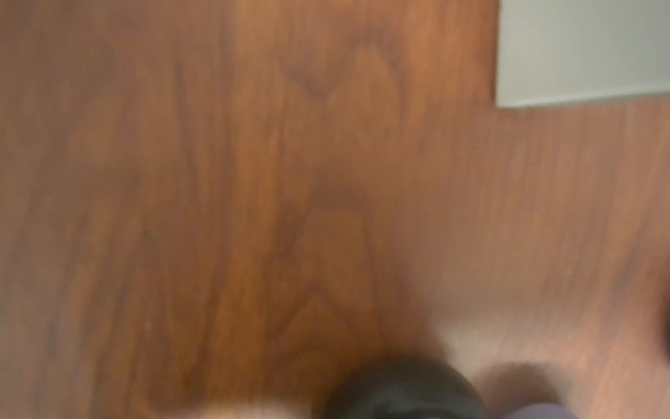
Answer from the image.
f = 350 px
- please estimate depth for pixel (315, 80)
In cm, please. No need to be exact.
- 8 centimetres
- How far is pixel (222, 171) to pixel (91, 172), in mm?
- 26 millimetres
